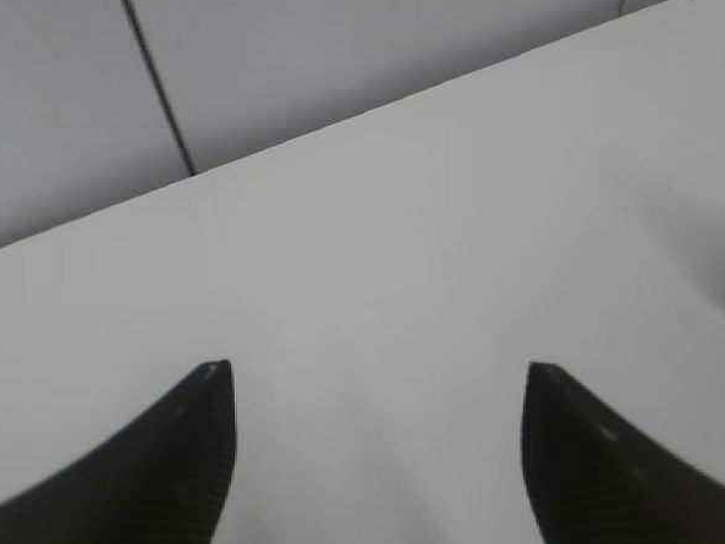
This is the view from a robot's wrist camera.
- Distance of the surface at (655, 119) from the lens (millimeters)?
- 418 mm
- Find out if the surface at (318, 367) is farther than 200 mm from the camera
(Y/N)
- Y
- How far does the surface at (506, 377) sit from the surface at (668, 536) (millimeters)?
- 232 mm
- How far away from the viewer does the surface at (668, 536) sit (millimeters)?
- 69 mm
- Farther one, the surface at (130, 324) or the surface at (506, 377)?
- the surface at (130, 324)
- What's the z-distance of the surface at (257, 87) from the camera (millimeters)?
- 437 mm
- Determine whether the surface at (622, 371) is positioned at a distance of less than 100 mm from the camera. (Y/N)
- N
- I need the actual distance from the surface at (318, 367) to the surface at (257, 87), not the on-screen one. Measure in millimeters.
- 227 mm
